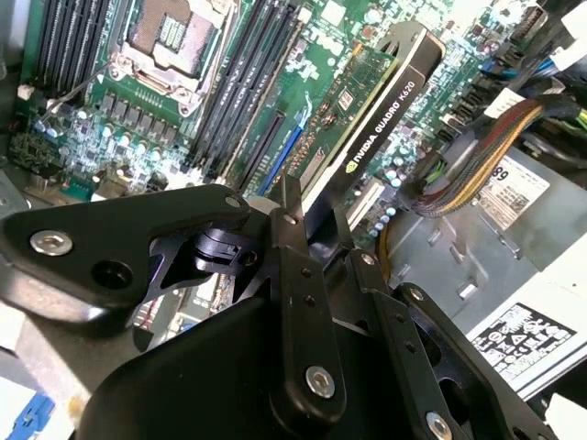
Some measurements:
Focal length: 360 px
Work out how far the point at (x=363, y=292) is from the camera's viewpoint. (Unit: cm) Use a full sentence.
The camera sees the point at (x=363, y=292) at a depth of 10.4cm.
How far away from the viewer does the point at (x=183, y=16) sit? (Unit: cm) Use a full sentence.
The camera sees the point at (x=183, y=16) at a depth of 25.2cm.
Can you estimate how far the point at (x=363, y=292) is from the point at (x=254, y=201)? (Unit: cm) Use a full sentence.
The 3D distance between the point at (x=254, y=201) and the point at (x=363, y=292) comes to 5.0cm.
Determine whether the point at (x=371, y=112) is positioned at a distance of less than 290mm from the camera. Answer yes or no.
Yes.
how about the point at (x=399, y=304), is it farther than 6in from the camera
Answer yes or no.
No.
